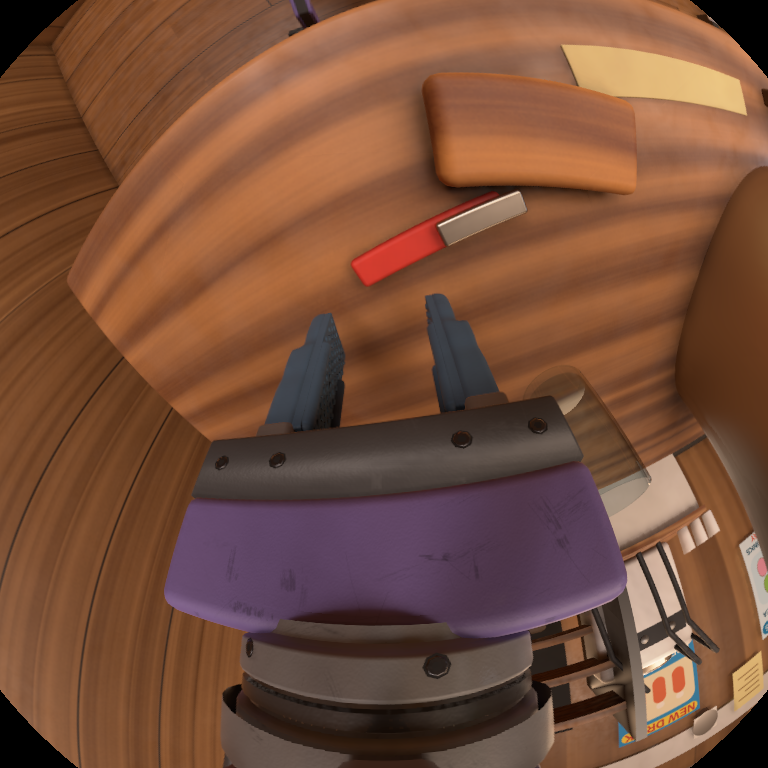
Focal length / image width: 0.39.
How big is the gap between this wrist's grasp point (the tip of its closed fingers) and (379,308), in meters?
0.03

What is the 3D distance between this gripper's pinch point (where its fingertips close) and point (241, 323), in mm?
101

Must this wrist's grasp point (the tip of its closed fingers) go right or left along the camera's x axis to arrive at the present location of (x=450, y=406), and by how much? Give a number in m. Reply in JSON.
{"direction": "right", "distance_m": 0.020}

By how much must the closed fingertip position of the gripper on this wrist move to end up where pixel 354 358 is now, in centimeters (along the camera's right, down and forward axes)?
(-2.0, 1.2, 5.2)

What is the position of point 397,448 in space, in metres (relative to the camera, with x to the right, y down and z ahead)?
(0.003, 0.014, 0.063)

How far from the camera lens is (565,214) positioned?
131 millimetres

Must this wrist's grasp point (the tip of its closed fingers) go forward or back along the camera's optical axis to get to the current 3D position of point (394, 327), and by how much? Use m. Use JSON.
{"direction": "forward", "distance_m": 0.035}

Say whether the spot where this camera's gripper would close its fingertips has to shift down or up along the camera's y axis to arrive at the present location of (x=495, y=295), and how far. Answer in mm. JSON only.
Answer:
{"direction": "up", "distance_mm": 25}

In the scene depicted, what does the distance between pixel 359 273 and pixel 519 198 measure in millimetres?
95

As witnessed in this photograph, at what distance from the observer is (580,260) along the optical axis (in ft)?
0.49

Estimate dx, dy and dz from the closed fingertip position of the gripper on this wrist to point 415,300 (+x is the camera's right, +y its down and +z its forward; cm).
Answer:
(2.0, -2.1, 2.3)

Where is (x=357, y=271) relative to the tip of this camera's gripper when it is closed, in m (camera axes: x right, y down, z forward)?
(-0.014, -0.032, 0.002)

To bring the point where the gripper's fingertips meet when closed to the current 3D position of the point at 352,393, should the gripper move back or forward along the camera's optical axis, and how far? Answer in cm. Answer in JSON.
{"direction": "forward", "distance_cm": 7.3}

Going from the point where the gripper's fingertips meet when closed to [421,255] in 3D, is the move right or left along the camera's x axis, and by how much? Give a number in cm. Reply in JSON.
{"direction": "right", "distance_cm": 2.1}

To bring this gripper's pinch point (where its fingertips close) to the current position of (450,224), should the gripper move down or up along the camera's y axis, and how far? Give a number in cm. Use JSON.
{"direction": "up", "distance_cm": 4.9}

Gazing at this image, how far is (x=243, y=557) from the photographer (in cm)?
4.8

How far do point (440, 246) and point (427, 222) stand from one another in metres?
0.01

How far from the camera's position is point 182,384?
0.711 ft

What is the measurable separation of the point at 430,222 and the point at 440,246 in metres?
0.01

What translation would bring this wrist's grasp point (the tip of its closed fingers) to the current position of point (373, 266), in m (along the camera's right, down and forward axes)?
(-0.005, -0.034, 0.000)
